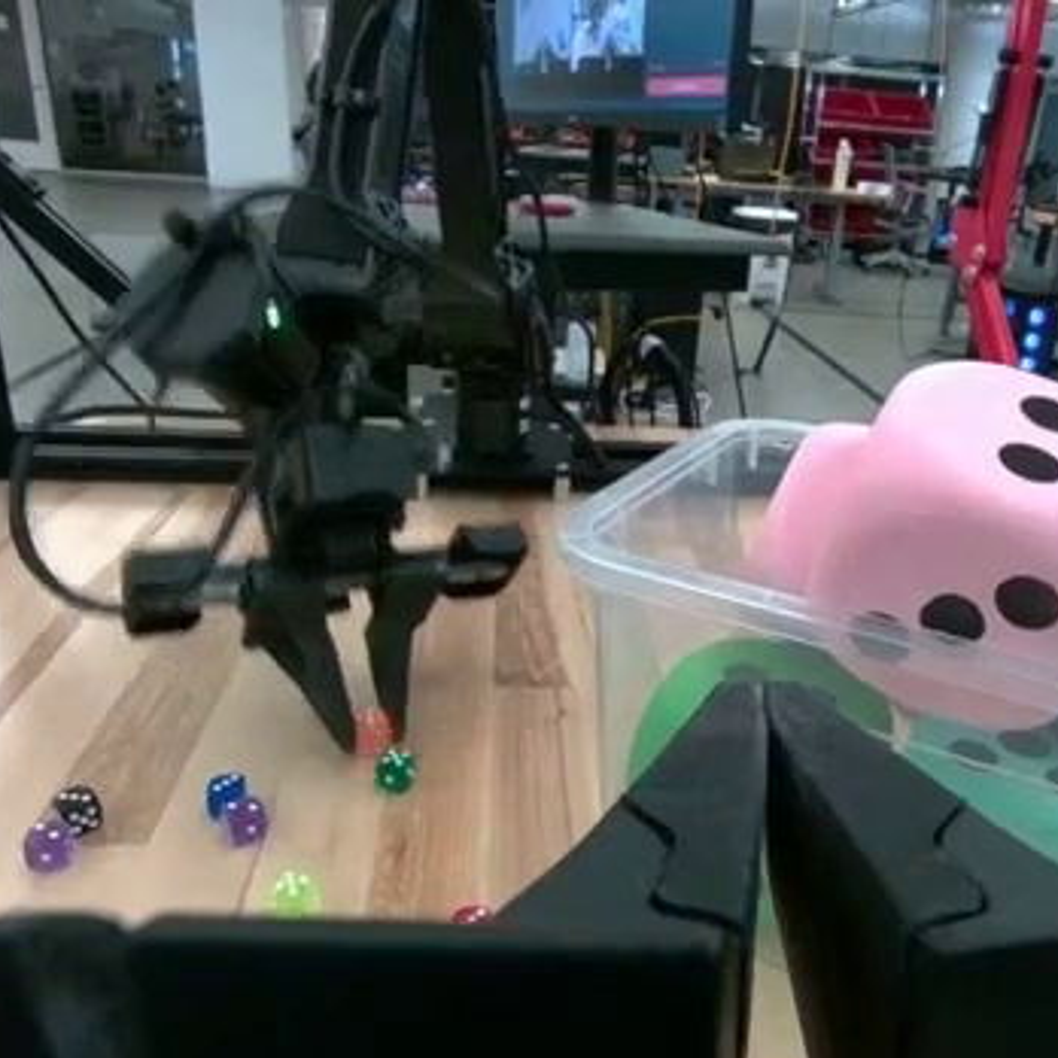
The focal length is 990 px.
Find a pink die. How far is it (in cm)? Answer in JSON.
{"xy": [986, 521], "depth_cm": 24.8}
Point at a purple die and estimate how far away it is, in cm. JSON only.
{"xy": [47, 840], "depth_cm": 36.4}
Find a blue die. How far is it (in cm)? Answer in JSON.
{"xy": [229, 785], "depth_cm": 39.6}
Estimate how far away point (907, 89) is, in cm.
454.2
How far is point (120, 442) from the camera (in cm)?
75.2
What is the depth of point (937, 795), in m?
0.08
